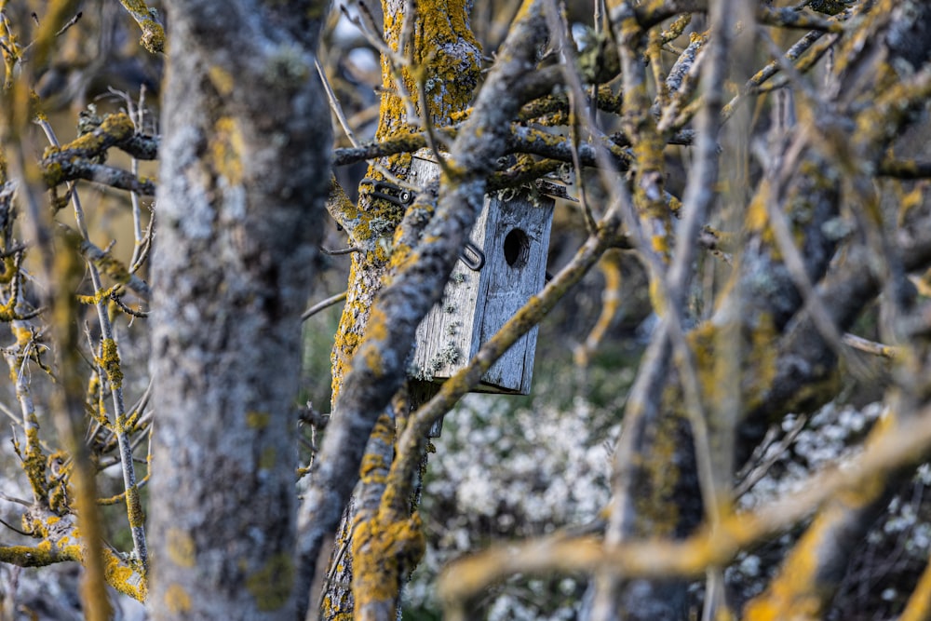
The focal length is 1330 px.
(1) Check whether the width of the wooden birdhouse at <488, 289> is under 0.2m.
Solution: yes
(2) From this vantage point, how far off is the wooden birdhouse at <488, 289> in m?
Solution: around 1.69m
